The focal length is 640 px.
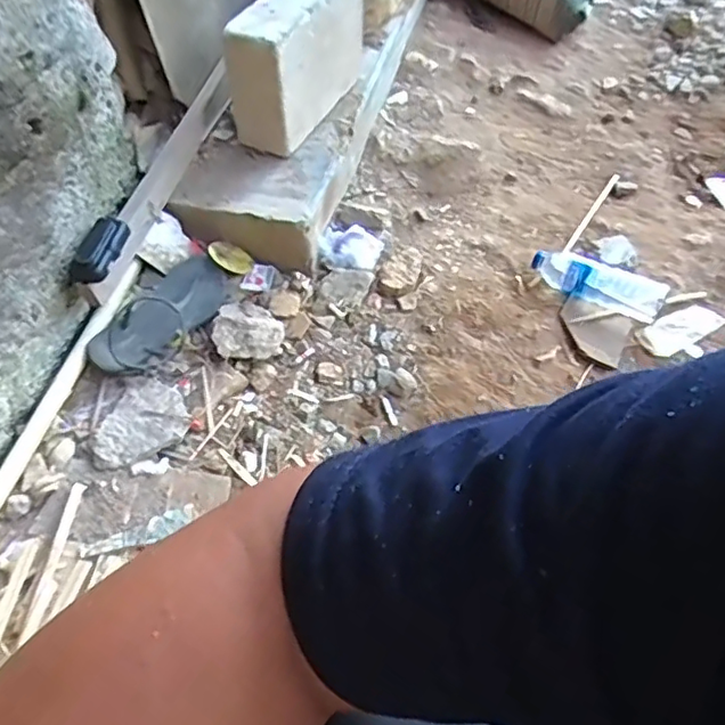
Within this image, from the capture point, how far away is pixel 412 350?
0.980 meters

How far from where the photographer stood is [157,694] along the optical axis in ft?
0.706

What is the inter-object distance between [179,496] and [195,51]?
2.352 feet

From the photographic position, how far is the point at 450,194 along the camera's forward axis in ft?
3.869

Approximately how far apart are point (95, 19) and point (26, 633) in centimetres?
75.8

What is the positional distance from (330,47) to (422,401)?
0.591 metres

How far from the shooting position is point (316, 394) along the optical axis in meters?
0.929

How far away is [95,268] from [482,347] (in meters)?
0.561

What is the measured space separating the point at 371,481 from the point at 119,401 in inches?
28.59

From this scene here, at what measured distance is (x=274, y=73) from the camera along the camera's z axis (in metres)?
0.938

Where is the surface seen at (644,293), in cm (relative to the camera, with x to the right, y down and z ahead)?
(43.6, -10.7, 99.7)

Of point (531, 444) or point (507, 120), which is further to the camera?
point (507, 120)

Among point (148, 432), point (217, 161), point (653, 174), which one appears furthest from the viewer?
point (653, 174)

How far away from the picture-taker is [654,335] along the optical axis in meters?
1.013

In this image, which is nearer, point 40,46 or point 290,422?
point 40,46

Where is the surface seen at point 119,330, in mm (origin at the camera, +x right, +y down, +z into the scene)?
(-343, -46, 908)

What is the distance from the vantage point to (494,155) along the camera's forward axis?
1266mm

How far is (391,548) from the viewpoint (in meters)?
0.210

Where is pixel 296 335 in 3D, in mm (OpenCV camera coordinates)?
(-100, -41, 981)

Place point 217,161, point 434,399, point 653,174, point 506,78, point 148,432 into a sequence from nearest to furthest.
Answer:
point 148,432 < point 434,399 < point 217,161 < point 653,174 < point 506,78

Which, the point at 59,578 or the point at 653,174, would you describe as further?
the point at 653,174

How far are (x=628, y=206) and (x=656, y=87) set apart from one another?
1.440ft

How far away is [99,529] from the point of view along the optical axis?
78.1cm
